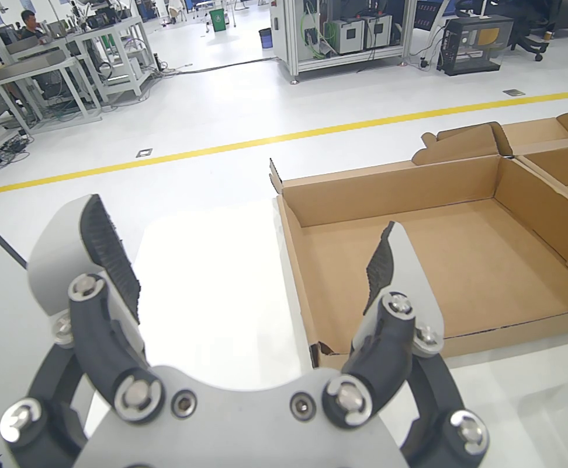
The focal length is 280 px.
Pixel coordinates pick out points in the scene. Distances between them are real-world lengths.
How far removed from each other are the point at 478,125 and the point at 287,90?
2.569 meters

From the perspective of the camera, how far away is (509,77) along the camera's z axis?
2443mm

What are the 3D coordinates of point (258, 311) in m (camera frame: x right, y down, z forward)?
(-0.031, 0.094, 0.345)

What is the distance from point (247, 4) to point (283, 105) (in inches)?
231.67

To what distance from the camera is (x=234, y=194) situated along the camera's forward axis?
64.29 inches

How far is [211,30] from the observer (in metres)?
5.626

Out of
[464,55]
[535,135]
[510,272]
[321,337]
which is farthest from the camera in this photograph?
[464,55]

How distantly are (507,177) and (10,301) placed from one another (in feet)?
2.734

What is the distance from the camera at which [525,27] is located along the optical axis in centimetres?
273.5

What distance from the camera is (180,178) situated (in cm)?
179.0

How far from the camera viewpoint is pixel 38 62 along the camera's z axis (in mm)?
2361

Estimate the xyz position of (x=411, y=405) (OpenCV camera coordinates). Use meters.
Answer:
(0.112, 0.150, 0.269)

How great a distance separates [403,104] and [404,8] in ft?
4.065

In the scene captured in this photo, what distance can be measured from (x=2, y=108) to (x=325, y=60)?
4050 mm

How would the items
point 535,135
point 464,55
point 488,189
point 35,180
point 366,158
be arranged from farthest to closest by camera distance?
point 464,55, point 35,180, point 366,158, point 535,135, point 488,189

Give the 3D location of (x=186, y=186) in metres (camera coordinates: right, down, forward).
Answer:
(-0.625, -0.306, 1.728)

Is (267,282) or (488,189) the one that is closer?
(267,282)

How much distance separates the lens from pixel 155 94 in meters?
3.070

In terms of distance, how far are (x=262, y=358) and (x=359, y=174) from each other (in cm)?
27.9

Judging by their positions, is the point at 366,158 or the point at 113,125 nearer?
the point at 366,158

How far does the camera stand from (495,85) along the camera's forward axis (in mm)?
2344

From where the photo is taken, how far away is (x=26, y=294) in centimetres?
47.7

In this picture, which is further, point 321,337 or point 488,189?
point 488,189
